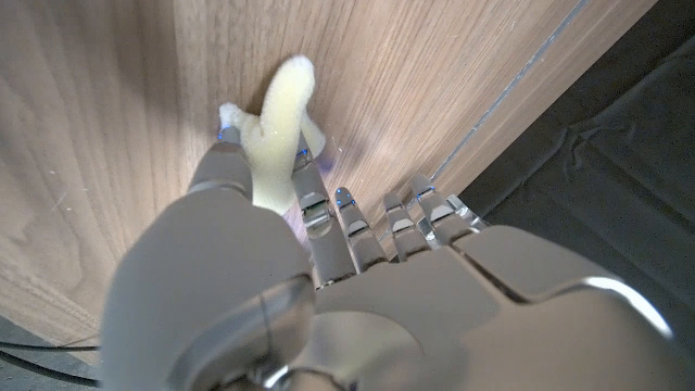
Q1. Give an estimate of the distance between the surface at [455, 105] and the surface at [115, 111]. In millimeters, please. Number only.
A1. 272

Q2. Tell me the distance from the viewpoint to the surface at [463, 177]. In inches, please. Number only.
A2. 20.6

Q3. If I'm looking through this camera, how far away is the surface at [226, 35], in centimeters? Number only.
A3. 9.7

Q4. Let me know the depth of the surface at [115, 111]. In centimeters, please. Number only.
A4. 9.5

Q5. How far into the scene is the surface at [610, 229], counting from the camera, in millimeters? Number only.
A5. 431

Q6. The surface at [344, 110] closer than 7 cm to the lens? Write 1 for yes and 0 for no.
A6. 0

